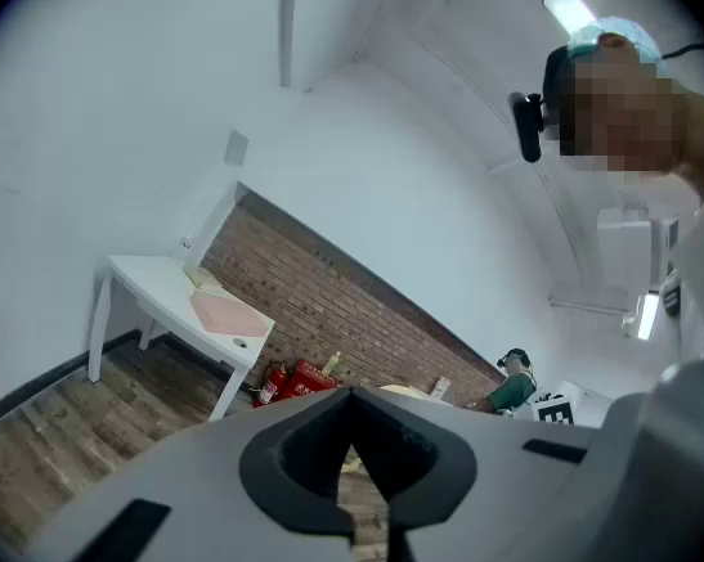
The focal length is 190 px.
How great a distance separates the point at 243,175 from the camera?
1.167 meters

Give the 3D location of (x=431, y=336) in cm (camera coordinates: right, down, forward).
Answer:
(81.8, 55.9, 186.3)

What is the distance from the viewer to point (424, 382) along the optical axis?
188.7 centimetres

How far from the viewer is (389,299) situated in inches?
66.86

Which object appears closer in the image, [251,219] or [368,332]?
[251,219]

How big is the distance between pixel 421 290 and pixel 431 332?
1.832ft

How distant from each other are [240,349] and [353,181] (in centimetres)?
130.8

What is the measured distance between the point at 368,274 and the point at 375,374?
95.0 cm

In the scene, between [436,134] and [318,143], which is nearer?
[318,143]

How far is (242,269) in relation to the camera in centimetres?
135.8

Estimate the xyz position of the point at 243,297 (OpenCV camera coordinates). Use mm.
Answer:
(-825, 120, 1370)

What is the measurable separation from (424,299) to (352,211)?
3.064ft

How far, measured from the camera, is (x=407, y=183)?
1.503 metres

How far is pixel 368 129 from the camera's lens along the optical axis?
1381mm

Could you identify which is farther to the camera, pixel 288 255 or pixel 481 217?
pixel 481 217

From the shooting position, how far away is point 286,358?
1481 mm

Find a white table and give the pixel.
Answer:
[156,286]

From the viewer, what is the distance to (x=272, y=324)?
1169mm
